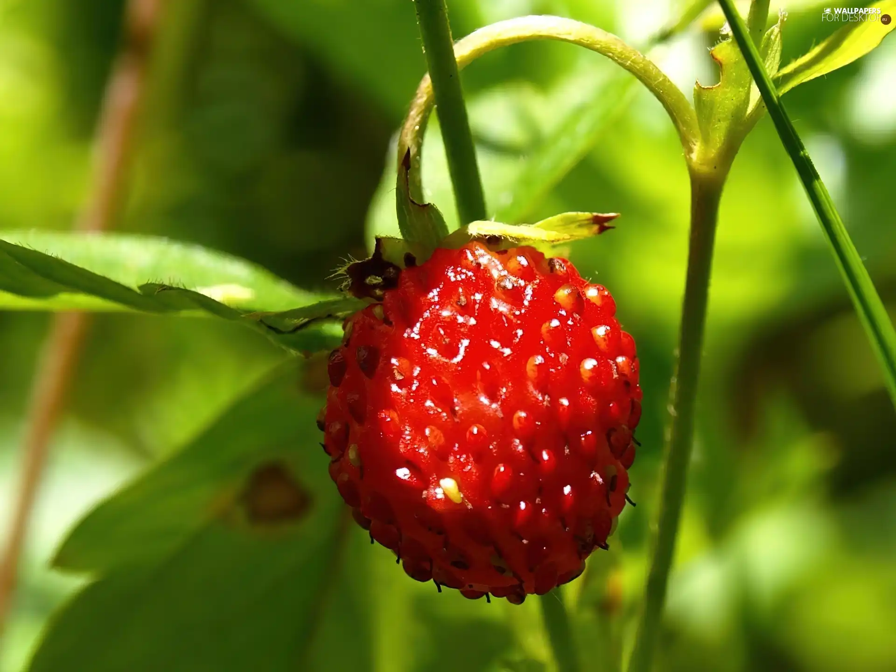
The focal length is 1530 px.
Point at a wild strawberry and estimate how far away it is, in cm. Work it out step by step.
Location: (485, 419)
Edges: (482, 245), (485, 594)
Apparent size = √((485 − 482)² + (594 − 245)²) = 349 px
Physical size ≈ 1.3 cm
Depth = focal length × physical size ÷ apparent size = 1530 × 1.3 ÷ 349 = 5.7 cm
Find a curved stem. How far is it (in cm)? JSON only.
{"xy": [546, 32], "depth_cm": 5.7}
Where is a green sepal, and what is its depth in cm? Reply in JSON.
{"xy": [534, 232], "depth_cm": 5.6}
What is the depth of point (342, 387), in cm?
5.8
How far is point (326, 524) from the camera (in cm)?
8.1
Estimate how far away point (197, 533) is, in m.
0.081
